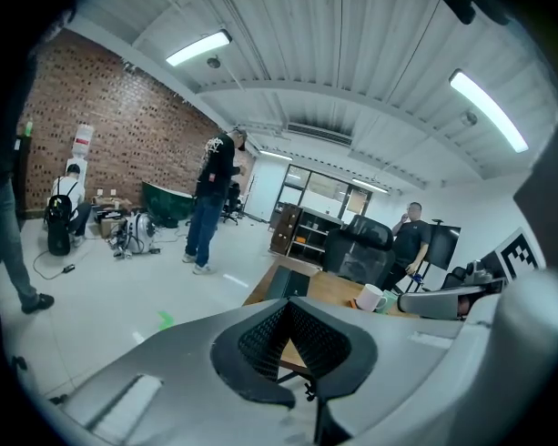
### Tell me how far it is between the surface at (169, 192) and the surface at (187, 136).
126 cm

### The surface at (216, 262) and the surface at (172, 160): which of them is farther from the lens?
The surface at (172, 160)

### Find the depth of the surface at (187, 136).
226 cm

### Check: the surface at (269, 250) nearer than 400 cm to camera? Reply YES or NO.
YES

### Can you tell if the surface at (319, 205) is closer to the camera than the surface at (189, 159)? Reply YES or NO.
NO

